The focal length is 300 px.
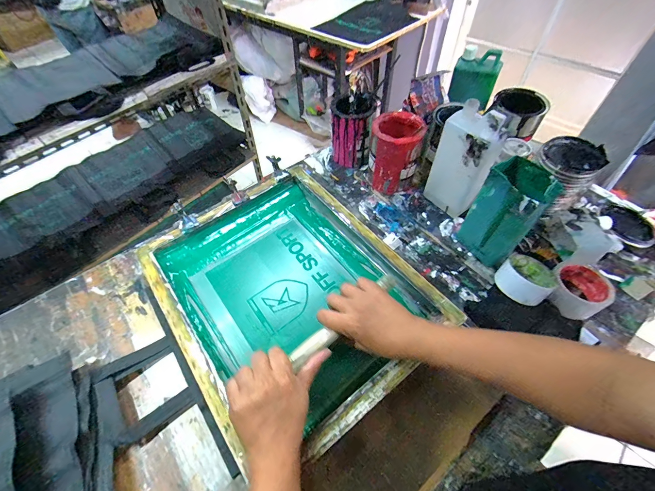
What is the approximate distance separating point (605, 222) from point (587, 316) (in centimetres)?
18.9

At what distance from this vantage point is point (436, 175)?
0.65 meters

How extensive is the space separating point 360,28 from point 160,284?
4.902 ft

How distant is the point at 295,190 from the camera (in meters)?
0.72

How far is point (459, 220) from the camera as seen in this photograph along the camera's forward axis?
0.64m

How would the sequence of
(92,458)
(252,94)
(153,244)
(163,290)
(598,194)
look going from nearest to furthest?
(92,458), (163,290), (153,244), (598,194), (252,94)

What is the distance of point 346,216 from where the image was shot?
63.8cm

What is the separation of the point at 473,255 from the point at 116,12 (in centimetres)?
258.3

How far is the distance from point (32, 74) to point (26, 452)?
4.521ft

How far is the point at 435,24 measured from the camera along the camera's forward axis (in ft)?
5.80

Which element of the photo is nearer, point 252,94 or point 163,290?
point 163,290

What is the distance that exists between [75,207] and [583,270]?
1.67 metres

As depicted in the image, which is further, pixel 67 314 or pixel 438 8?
pixel 438 8

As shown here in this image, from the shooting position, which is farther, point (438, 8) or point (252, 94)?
point (252, 94)

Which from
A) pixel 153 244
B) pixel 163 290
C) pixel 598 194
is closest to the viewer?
pixel 163 290

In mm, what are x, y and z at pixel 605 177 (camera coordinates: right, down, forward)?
(1612, -395, 1743)

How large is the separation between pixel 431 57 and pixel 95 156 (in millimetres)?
2013

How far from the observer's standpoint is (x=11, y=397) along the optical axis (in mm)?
420

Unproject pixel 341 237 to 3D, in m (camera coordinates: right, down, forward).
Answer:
(0.030, -0.018, 0.642)

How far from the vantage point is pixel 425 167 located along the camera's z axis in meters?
0.72

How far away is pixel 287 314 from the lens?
554mm

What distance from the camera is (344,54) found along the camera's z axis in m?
1.58

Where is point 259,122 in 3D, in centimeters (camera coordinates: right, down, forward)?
(-55.6, -99.4, 243.5)
